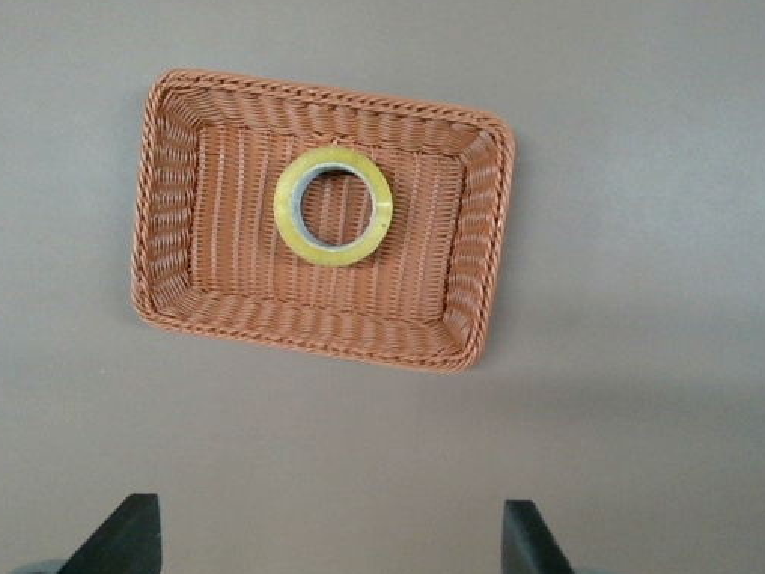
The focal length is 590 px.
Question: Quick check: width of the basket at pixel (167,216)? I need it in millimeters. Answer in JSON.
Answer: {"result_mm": 243}

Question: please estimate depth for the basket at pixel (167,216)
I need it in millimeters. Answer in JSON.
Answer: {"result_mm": 577}

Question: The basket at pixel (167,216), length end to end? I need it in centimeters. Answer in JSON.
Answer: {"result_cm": 34.6}

